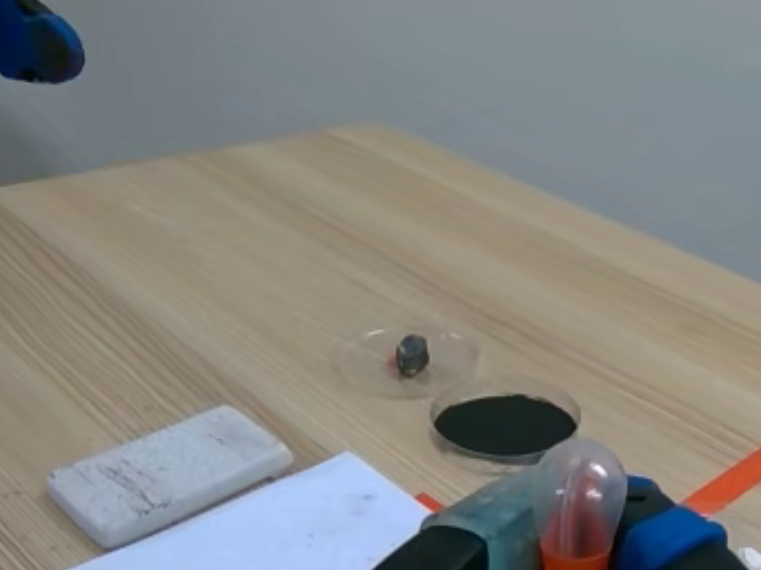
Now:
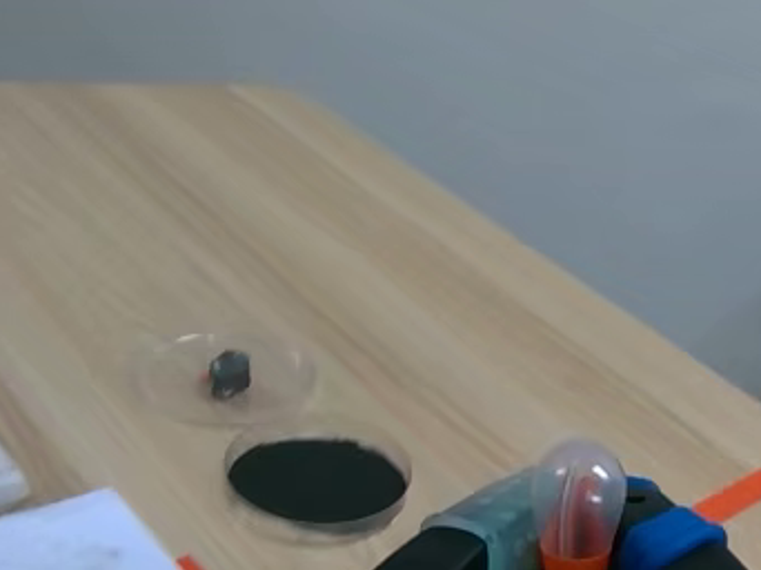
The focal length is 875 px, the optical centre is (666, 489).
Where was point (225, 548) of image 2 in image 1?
[448, 484]
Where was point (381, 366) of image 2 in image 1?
[526, 335]
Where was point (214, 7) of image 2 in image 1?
[291, 69]
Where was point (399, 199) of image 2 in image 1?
[500, 201]
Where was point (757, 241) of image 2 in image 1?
out of view
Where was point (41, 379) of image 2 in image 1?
[268, 380]
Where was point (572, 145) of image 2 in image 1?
[626, 136]
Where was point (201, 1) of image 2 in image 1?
[279, 65]
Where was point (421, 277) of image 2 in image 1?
[537, 261]
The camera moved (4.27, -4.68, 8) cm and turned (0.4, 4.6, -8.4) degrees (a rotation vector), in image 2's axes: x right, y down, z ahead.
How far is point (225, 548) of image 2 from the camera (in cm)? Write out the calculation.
Same point in image 1: (448, 484)
Lens distortion: small
Without the rotation = (448, 484) rotated by (-0.4, -4.6, 8.4) degrees = (375, 452)
Parallax in x = 375 - 225 = 150 px
Pixels from centre = 375 - 666 = -291 px
Depth = (focal length × move right - pixels from centre × move ahead) / parallax = (875 × 4.27 - (-291) × 8) / 150 = (3736.25 - (-2328)) / 150 = 6064.25 / 150 = 40.4 cm
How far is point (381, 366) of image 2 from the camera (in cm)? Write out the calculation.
Same point in image 1: (526, 335)
Lens distortion: small
Without the rotation = (526, 335) rotated by (-0.4, -4.6, 8.4) degrees = (477, 315)
Parallax in x = 477 - 381 = 96 px
Pixels from centre = 477 - 666 = -189 px
Depth = (focal length × move right - pixels from centre × move ahead) / parallax = (875 × 4.27 - (-189) × 8) / 96 = (3736.25 - (-1512)) / 96 = 5248.25 / 96 = 54.7 cm
